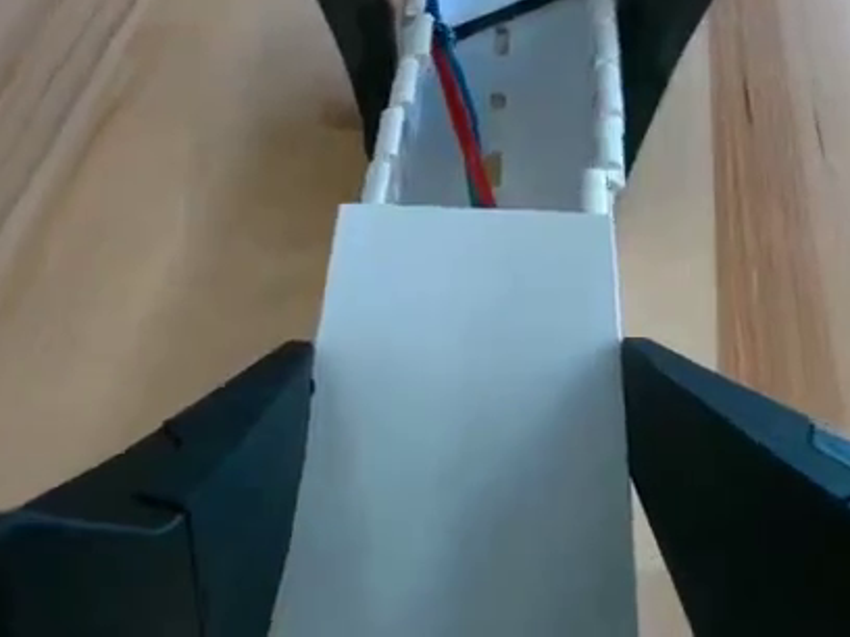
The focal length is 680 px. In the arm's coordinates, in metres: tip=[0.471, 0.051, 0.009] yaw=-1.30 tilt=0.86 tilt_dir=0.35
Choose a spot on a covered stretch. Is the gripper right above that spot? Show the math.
Covered stretch: at (467, 406)
Where the gripper would land: (484, 379)
Gap right in the picture: about -0.002 m
Gap up in the picture: about -0.008 m
Picture right, in the arm's axes = (cos(yaw), sin(yaw)) = (cos(-1.30), sin(-1.30)) = (0.267, -0.964)
Picture up, in the arm's axes = (-sin(yaw), cos(yaw)) = (0.964, 0.267)
Move = gap right * picture right + gap up * picture up = -0.002 * (0.267, -0.964) + (-0.008) * (0.964, 0.267) = (-0.008, 0.000) m
Goal = tip + move = (0.471, 0.051) + (-0.008, 0.000) = (0.463, 0.051) m
Distance to move = sqrt((-0.008)^2 + 0.000^2) = 0.008 m
Lined up (within 0.02 m)? 0.008 < 0.02, so yes
